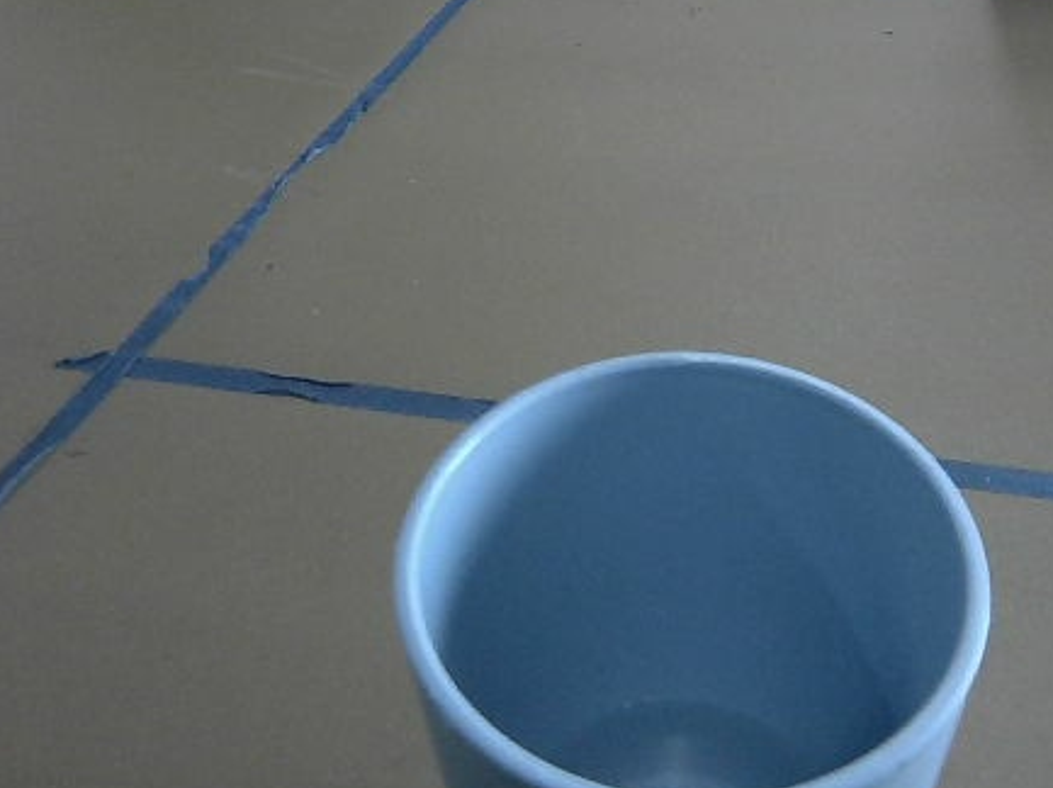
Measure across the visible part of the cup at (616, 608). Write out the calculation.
Physical size ≈ 7.5 cm
Edge pixels: (397, 608), (988, 608)
Apparent size = 988 - 397 = 591 px
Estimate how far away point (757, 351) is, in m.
0.351
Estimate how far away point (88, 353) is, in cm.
34.4
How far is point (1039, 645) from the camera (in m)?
0.262
